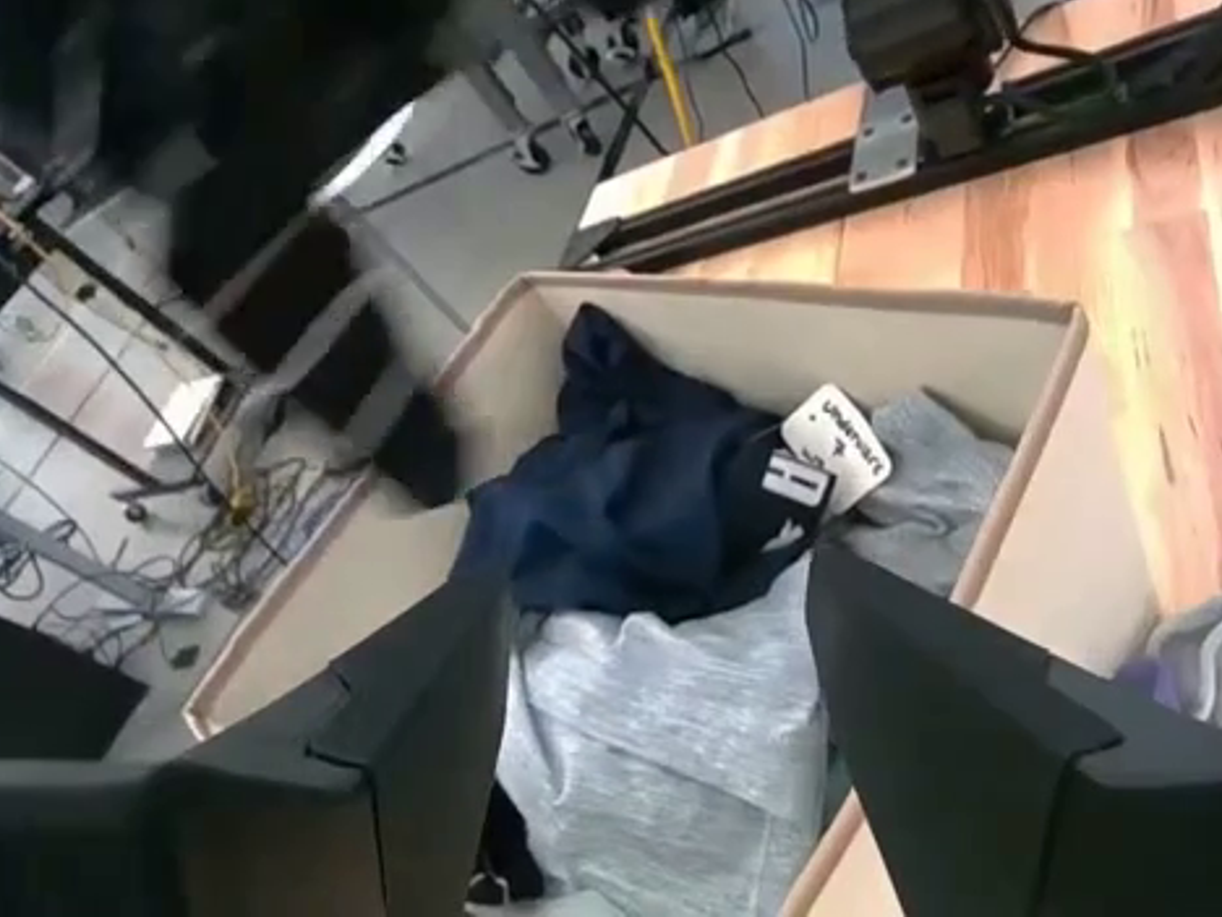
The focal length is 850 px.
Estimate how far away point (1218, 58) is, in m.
0.503
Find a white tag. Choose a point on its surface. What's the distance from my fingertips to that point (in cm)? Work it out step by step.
Where the fingertips would meet: pixel (665, 603), depth ≈ 11.0 cm
White tag: pixel (821, 461), depth ≈ 36.3 cm
Ahead = object depth - fingertip depth = 36.3 - 11.0 = 25.3 cm
Right of the fingertips ≈ 9.0 cm
Down from the fingertips ≈ -1.7 cm
Straight-line distance = √(ahead² + right² + down²) = √(25.3² + 9.0² + (-1.7)²) = 26.9 cm
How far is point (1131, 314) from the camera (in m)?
0.471
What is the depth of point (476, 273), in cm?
285.5
